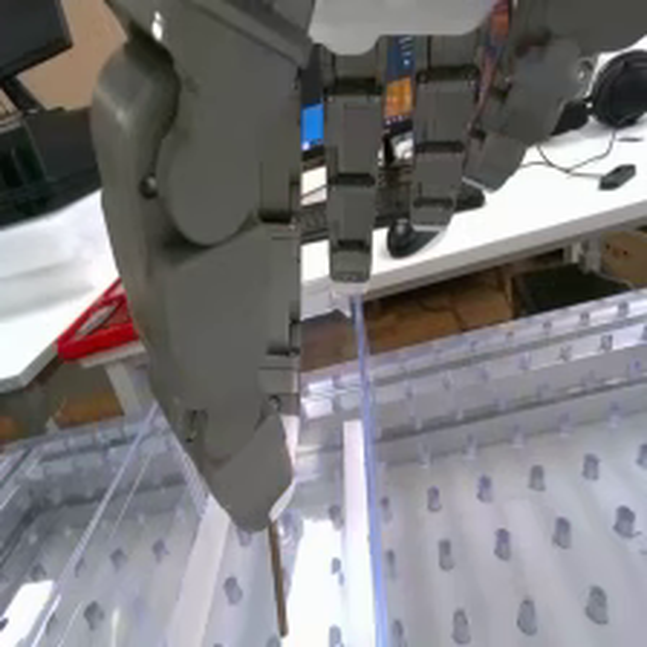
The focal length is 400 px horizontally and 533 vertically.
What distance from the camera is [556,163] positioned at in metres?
0.722

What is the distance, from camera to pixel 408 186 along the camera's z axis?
2.632 feet

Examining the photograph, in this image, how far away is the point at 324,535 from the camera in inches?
7.67

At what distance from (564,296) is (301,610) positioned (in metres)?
0.933

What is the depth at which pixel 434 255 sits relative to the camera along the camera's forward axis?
0.564 meters

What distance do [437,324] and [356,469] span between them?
1657 millimetres

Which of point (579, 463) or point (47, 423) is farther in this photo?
point (47, 423)

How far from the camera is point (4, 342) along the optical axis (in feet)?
2.478

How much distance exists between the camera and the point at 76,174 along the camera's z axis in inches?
36.90

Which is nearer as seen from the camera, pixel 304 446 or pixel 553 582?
pixel 553 582

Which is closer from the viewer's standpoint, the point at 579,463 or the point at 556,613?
the point at 556,613

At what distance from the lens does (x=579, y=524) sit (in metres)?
0.167

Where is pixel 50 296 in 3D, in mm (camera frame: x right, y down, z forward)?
(-627, -44, 887)

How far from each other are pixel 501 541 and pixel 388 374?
127 millimetres

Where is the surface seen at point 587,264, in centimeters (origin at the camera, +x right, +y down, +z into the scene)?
(63.0, -10.6, 95.1)

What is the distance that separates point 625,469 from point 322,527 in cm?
14.4

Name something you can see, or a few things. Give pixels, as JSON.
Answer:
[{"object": "clear container", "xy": [371, 492]}]

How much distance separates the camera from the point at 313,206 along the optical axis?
34.41 inches
